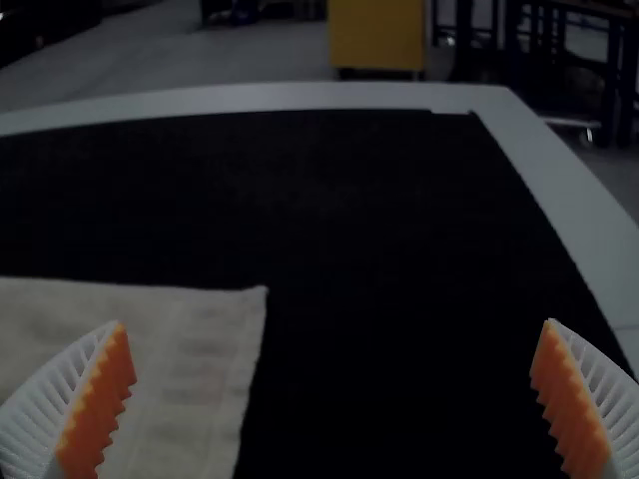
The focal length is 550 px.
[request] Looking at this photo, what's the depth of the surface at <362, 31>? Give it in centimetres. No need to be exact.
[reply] 350 centimetres
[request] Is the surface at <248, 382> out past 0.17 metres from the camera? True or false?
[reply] true
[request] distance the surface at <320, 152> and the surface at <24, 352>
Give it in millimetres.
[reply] 465 millimetres
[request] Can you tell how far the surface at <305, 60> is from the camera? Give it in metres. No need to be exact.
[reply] 4.17 metres
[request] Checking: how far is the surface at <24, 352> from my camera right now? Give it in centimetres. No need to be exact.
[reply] 36 centimetres
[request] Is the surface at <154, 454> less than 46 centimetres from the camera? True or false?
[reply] true
